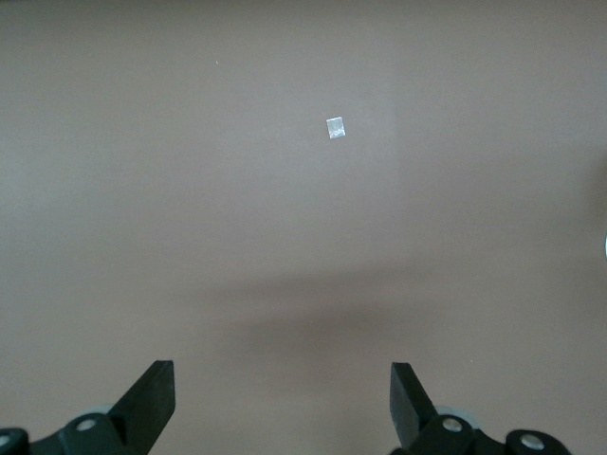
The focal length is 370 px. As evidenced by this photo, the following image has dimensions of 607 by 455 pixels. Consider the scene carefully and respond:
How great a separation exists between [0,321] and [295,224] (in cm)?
53.2

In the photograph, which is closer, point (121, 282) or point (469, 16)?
point (469, 16)

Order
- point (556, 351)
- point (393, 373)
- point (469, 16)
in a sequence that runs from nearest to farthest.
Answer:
point (393, 373) → point (469, 16) → point (556, 351)

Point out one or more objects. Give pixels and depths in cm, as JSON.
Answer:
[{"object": "small white fleck", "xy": [334, 128], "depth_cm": 57.2}]

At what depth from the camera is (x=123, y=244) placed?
1.974 feet

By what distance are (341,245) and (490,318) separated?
0.889ft

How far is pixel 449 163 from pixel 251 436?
0.56 metres

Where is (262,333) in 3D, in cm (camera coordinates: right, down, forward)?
(-7.3, 16.9, 61.0)

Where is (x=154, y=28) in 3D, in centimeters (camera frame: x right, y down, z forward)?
(-23.6, -31.5, 56.5)

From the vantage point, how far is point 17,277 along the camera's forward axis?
61.3cm

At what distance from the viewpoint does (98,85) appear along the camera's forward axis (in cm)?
57.6

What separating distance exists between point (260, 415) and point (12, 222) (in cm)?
52.5

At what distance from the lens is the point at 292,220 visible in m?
0.59

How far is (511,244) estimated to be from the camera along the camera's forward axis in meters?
0.58

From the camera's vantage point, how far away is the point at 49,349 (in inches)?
24.58

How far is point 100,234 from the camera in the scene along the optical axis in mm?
601

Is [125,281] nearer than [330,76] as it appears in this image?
No

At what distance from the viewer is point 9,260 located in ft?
2.00
